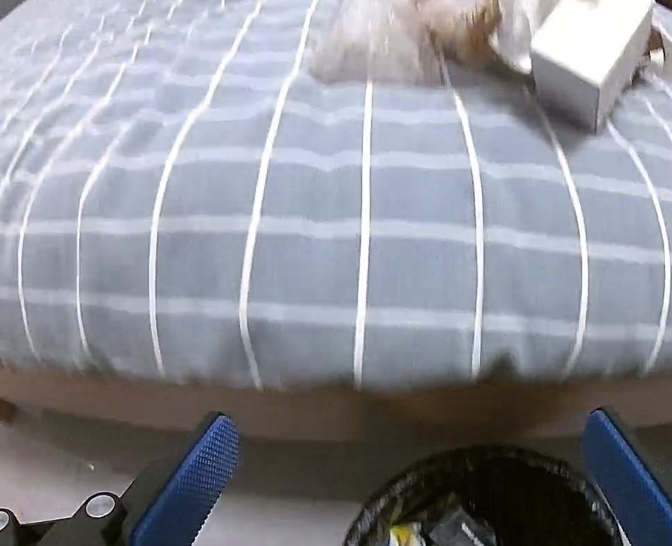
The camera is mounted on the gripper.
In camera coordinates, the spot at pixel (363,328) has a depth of 6.7 in.
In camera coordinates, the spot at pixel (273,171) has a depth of 7.6 in.
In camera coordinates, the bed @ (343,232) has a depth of 7.1 in.
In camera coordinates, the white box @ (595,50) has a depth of 6.1 in.
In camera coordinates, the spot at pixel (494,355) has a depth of 6.6 in.
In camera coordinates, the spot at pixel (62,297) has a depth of 7.7 in.
